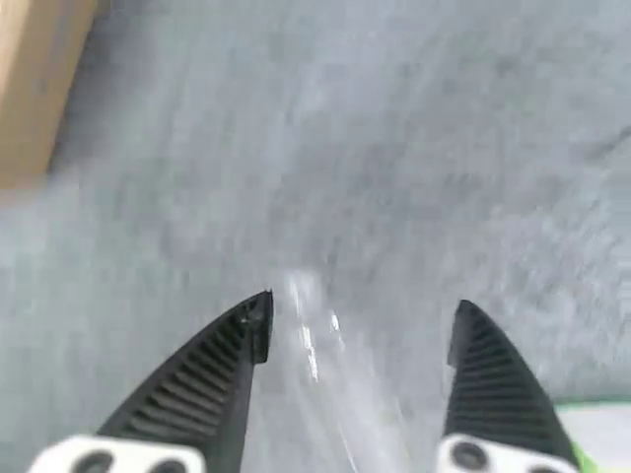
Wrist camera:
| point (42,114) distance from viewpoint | 0.16 m |
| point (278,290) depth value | 0.21 m |
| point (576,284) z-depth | 0.24 m |
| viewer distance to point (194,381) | 0.10 m |
